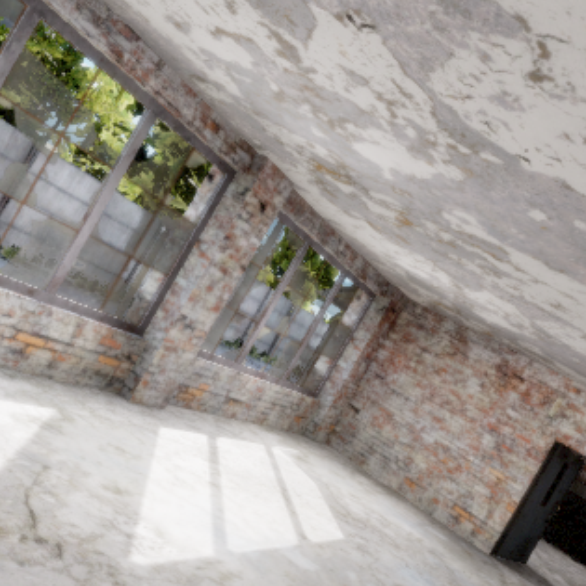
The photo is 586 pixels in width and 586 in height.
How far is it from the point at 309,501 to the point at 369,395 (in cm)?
442

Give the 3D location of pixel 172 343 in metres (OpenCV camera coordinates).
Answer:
(-1.36, 0.63, 7.10)

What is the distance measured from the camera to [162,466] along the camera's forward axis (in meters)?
5.49

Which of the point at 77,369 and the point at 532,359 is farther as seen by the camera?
the point at 532,359

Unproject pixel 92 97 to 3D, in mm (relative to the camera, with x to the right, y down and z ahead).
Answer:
(-8757, -8503, 29464)

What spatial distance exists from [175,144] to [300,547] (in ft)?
81.8

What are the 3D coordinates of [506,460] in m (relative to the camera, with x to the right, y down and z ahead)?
(3.61, 2.83, 9.38)

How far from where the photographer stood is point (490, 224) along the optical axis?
4682 millimetres

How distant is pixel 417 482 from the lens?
1000 cm

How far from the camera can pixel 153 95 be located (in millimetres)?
6006

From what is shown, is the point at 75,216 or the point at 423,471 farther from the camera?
the point at 75,216

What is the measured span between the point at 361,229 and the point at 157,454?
3839mm

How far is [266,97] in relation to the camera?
5.11 metres

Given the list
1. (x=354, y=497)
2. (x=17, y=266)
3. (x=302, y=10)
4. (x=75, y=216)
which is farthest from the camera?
(x=75, y=216)

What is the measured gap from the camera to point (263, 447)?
8202 millimetres

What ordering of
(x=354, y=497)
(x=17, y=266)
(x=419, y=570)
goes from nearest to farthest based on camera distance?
(x=419, y=570), (x=354, y=497), (x=17, y=266)

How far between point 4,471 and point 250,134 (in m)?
4.09

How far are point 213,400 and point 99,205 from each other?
11.0 ft

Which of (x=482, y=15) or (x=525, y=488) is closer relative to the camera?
(x=482, y=15)

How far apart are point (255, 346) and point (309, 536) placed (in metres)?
28.6

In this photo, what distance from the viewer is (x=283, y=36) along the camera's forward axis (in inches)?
151

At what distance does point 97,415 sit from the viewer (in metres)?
5.95

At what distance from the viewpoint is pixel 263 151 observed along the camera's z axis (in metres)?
6.96
